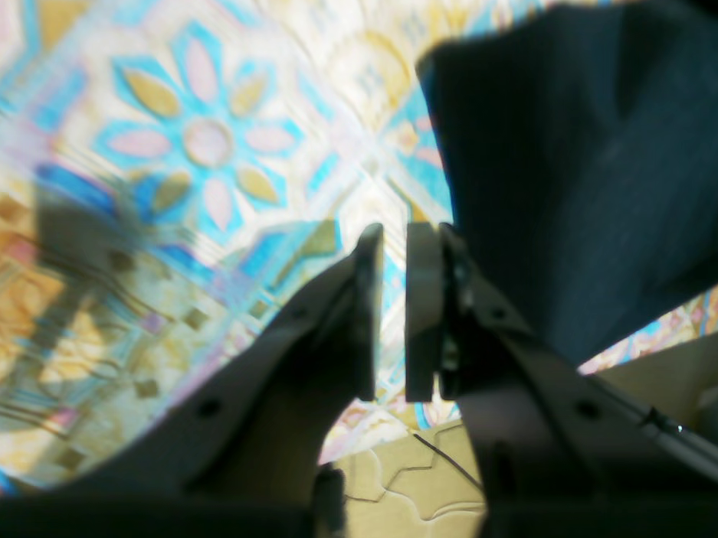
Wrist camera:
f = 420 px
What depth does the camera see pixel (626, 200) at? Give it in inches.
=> 8.9 inches
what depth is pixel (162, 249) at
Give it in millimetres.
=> 160 millimetres
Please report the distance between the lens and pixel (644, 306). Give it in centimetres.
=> 26.1 centimetres
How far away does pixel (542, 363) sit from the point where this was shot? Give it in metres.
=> 0.068 metres
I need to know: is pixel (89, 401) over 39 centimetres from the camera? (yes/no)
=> no
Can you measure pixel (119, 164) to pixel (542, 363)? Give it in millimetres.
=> 146 millimetres
